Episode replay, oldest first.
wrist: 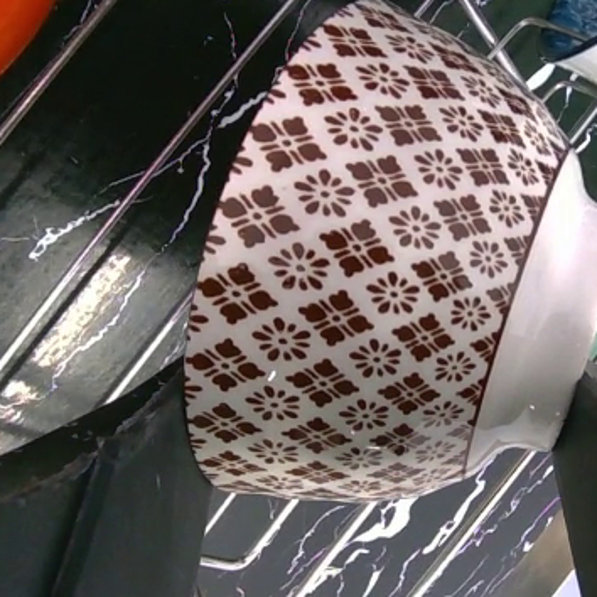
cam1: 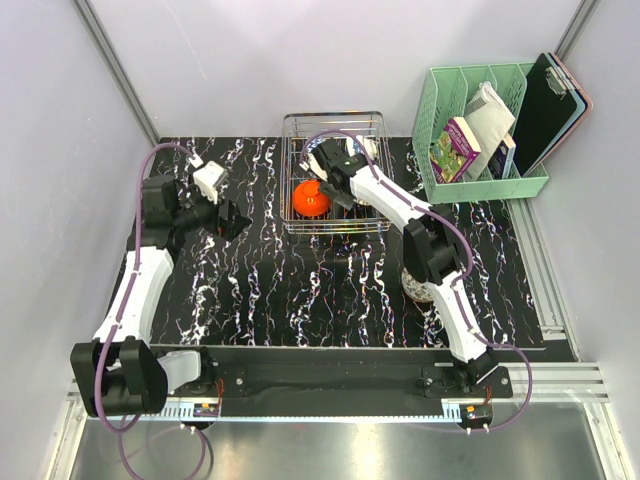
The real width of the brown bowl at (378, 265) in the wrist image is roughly 2.7 inches.
